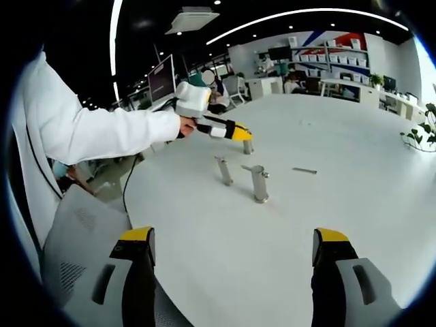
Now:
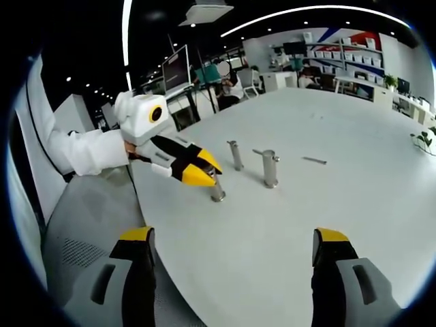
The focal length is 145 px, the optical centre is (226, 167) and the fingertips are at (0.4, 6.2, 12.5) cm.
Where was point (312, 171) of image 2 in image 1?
[303, 181]
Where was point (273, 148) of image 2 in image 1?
[262, 164]
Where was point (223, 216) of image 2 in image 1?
[215, 233]
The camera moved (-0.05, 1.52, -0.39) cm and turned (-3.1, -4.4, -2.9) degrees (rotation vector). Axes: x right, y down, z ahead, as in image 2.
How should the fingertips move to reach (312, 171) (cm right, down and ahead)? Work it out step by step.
In image 1: (303, 181)
Lens distortion: too large to triangulate
Estimated depth ~ 23.7 cm
Right of the camera ~ 16.2 cm
Down from the camera ~ 0.8 cm
Offset = (right, down, depth) - fingertips = (16.2, 0.8, 23.7) - (0.4, 6.2, 12.5) = (15.8, -5.4, 11.2) cm
Between the fingers? no
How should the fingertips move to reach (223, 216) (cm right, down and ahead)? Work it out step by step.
In image 1: (215, 233)
Lens distortion: small
With the camera's turn undone = (215, 233) rotated by (3.1, 4.4, 2.9) degrees = (223, 223)
Shift in y = 223 - 216 = 7 px, too small to triangulate
Estimated depth ~ 21.4 cm
Right of the camera ~ -0.4 cm
Down from the camera ~ 7.7 cm
Offset = (right, down, depth) - fingertips = (-0.4, 7.7, 21.4) - (0.4, 6.2, 12.5) = (-0.8, 1.5, 8.9) cm
Between the fingers? no
